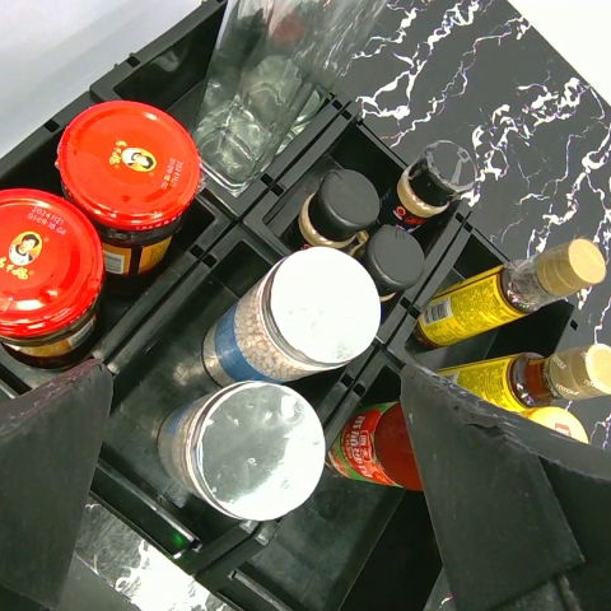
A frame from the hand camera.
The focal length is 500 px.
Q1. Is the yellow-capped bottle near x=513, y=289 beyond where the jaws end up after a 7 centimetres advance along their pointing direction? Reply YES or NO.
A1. YES.

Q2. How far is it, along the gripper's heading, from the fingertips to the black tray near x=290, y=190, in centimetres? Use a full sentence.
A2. For the fingertips to be even with the black tray near x=290, y=190, the arm must advance 19.3 centimetres.

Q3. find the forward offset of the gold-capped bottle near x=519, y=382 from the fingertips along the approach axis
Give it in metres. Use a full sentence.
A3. The along-axis distance from the fingertips to the gold-capped bottle near x=519, y=382 works out to 0.081 metres.

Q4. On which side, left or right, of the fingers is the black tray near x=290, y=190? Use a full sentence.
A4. The black tray near x=290, y=190 lies to the gripper's right.

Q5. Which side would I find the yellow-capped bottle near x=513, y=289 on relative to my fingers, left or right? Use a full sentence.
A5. The yellow-capped bottle near x=513, y=289 lies to the gripper's right.

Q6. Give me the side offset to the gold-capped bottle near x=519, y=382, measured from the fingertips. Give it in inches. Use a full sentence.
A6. Compared with the fingertips, the gold-capped bottle near x=519, y=382 sits off to the side by 6.2 inches to the right.

